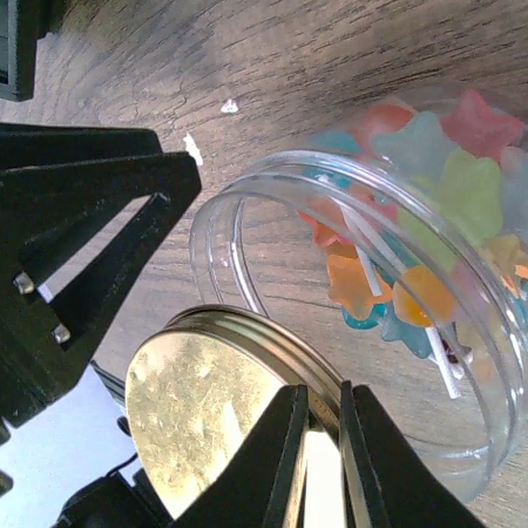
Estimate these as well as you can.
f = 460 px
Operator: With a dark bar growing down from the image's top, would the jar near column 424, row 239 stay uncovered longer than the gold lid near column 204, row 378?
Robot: no
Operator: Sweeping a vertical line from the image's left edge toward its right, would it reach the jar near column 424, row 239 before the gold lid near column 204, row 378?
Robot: no
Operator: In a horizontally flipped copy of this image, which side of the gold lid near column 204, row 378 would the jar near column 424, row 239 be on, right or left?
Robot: left
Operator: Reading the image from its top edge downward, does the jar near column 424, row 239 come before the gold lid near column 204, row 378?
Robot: yes
